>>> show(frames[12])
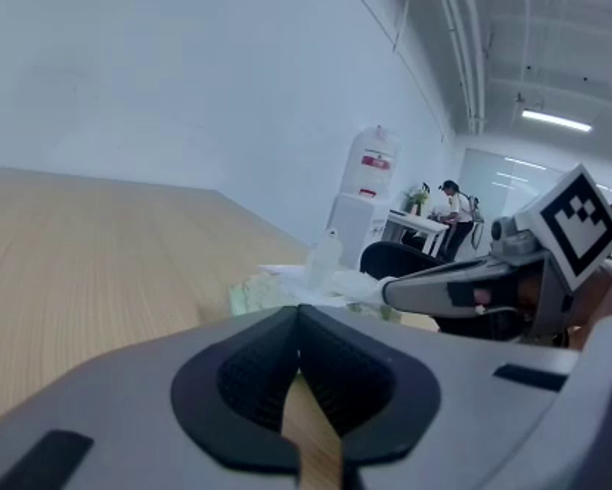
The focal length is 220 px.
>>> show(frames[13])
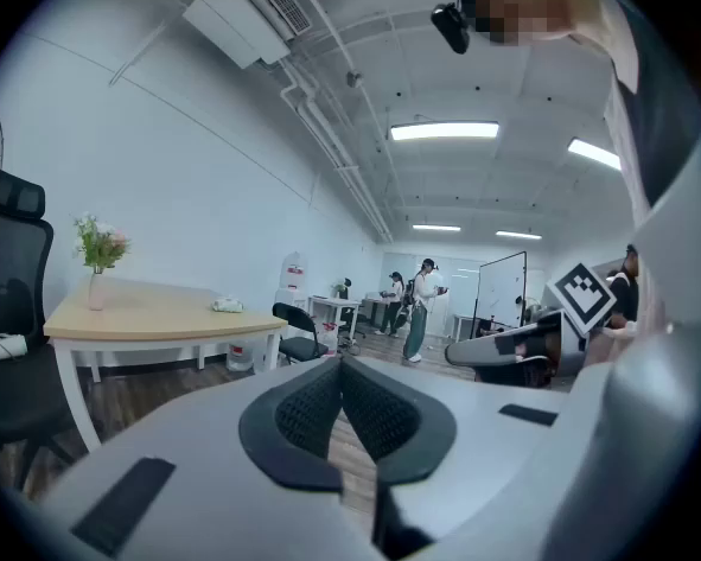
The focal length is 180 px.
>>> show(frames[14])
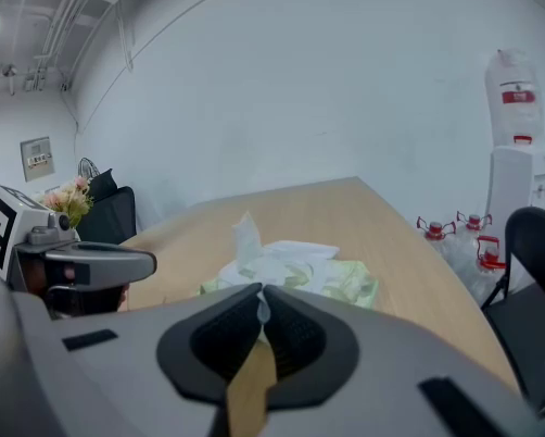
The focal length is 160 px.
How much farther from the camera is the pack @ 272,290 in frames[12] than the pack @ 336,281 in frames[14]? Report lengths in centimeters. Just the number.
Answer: 6.3
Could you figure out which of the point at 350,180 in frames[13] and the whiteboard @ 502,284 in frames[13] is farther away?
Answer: point at 350,180 in frames[13]
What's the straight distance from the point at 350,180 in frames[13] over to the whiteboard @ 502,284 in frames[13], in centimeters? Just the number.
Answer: 273.7
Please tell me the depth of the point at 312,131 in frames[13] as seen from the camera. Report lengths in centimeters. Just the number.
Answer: 165.8
